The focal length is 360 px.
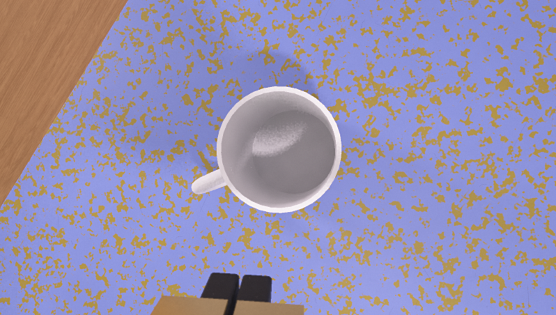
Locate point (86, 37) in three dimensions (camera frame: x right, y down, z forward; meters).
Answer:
(-0.621, -0.389, 1.186)

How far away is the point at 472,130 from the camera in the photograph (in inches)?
12.01

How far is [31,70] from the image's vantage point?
3.984 ft

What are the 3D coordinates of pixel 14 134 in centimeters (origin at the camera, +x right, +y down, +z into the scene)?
(-87.6, -7.6, 122.3)

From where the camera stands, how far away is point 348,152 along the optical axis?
1.050 feet

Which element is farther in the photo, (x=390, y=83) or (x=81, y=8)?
(x=81, y=8)

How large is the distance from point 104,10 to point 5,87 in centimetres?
43.0

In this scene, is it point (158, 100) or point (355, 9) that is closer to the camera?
point (355, 9)

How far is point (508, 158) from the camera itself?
301mm

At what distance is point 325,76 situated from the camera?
0.323 m

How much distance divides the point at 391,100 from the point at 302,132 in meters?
0.082

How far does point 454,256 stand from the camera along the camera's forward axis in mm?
307

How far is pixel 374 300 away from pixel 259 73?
8.85 inches

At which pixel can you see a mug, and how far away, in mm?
[276, 150], 325 mm

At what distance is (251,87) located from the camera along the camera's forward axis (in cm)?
33.3

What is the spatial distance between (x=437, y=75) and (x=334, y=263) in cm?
18.5

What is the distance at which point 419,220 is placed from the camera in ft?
1.021

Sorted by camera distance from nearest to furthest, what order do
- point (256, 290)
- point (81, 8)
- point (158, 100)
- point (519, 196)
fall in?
point (256, 290)
point (519, 196)
point (158, 100)
point (81, 8)
